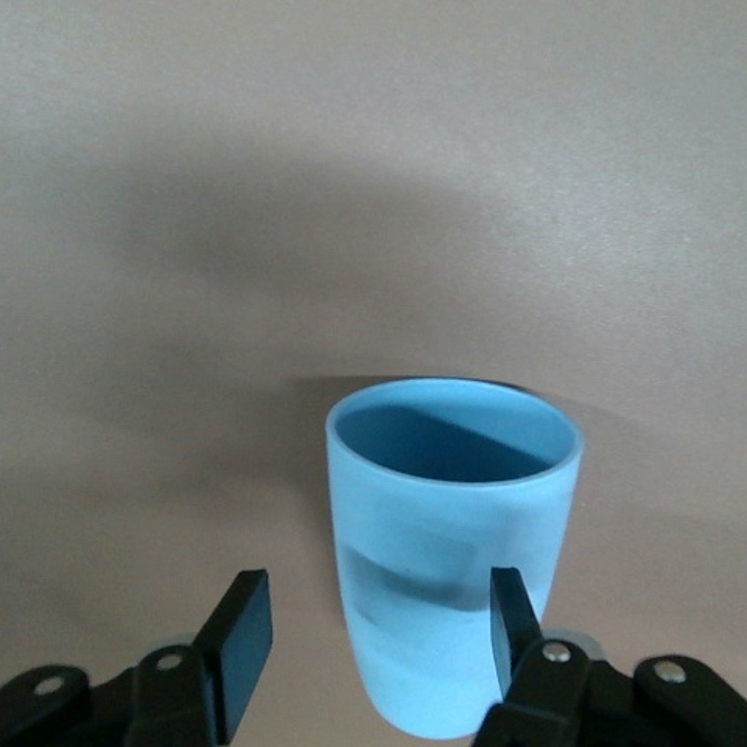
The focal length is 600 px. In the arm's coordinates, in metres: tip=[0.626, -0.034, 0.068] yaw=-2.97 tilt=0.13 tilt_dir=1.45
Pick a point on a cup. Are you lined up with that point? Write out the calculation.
Cup: at (447, 543)
Going straight down, the gripper lands at: (379, 595)
Error right in the picture ≈ 0.018 m
Error up in the picture ≈ 0.024 m
Picture right, in the arm's axes = (cos(yaw), sin(yaw)) = (cos(-2.97), sin(-2.97)) = (-0.985, -0.171)
Picture up, in the arm's axes = (-sin(yaw), cos(yaw)) = (0.171, -0.985)
Move = error right × picture right + error up × picture up = 0.018 × (-0.985, -0.171) + 0.024 × (0.171, -0.985) = (-0.014, -0.027) m
Goal = tip + move = (0.626, -0.034) + (-0.014, -0.027) = (0.612, -0.061) m
Distance to move = √((-0.014)² + (-0.027)²) = 0.030 m
Lined up (within 0.02 m)? 0.030 ≥ 0.02, so no
